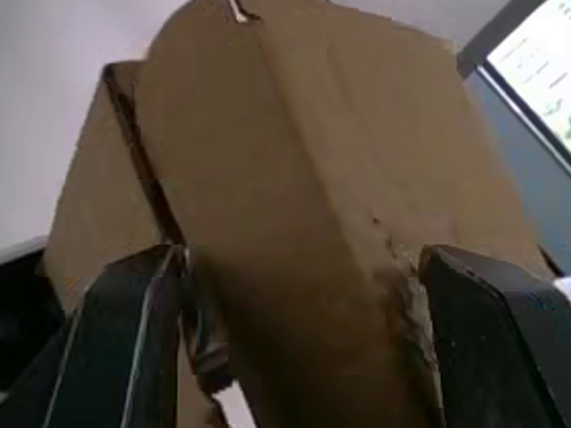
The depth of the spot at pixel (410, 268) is 4.0 inches.
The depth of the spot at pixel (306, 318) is 3.8 inches.
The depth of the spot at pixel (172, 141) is 4.2 inches.
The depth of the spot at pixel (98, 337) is 2.9 inches.
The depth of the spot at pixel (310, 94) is 4.1 inches.
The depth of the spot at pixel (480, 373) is 3.1 inches.
